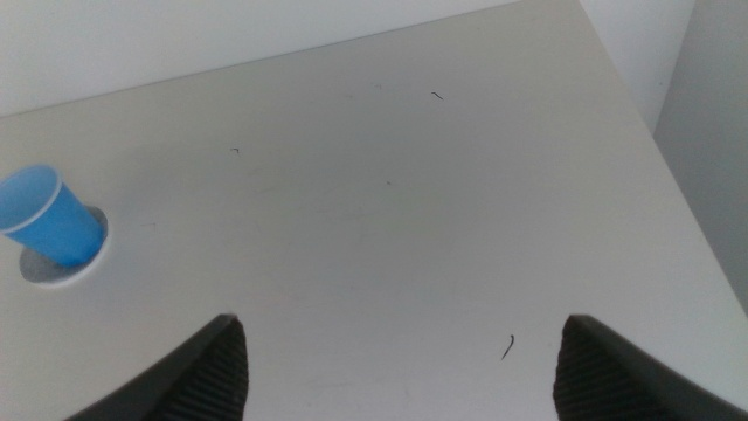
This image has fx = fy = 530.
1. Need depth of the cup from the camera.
428 mm
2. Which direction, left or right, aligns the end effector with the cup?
left
